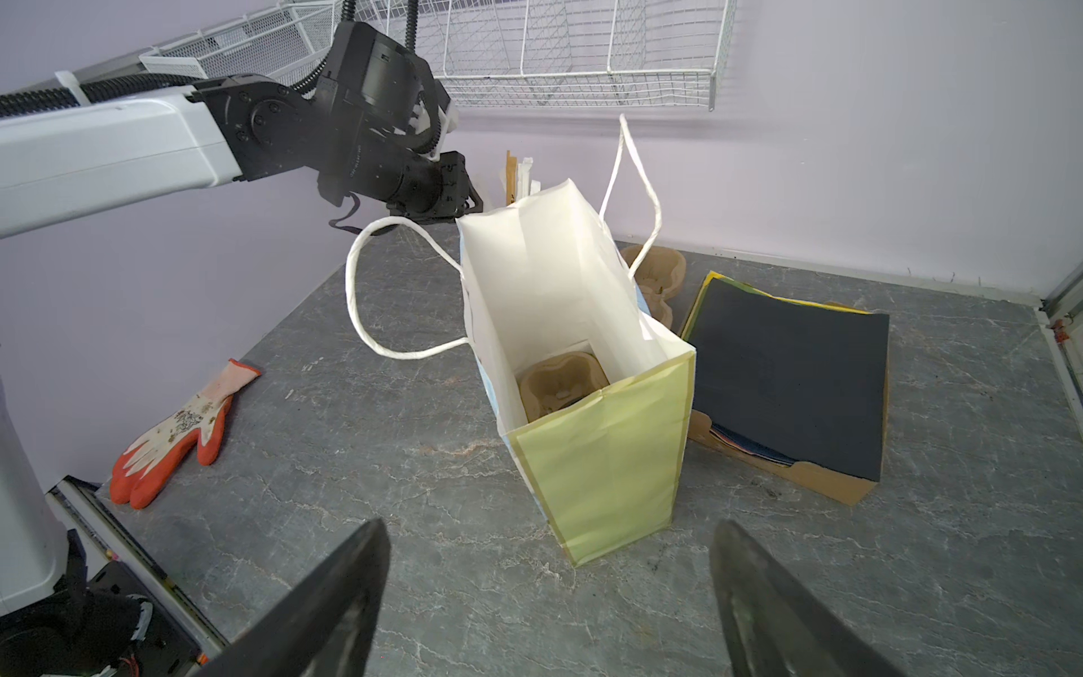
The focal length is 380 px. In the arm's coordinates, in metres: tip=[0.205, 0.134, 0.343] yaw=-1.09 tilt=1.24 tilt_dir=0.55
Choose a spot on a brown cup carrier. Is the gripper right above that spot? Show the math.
Brown cup carrier: at (566, 377)
Spot straight below the gripper: (611, 667)
Offset right in the image ≈ -0.024 m
Offset up in the image ≈ 0.271 m
Image right, in the arm's axes = (cos(yaw), sin(yaw)) = (cos(-1.09), sin(-1.09)) = (0.462, -0.887)
Image up, in the arm's axes = (-sin(yaw), cos(yaw)) = (0.887, 0.462)
Move = offset right × image right + offset up × image up = -0.024 × (0.462, -0.887) + 0.271 × (0.887, 0.462) = (0.229, 0.146) m
Target = tip + move = (0.205, 0.134) + (0.229, 0.146) = (0.434, 0.280) m
Distance to move = √(0.229² + 0.146²) = 0.272 m
Lined up (within 0.02 m)? 0.272 ≥ 0.02, so no
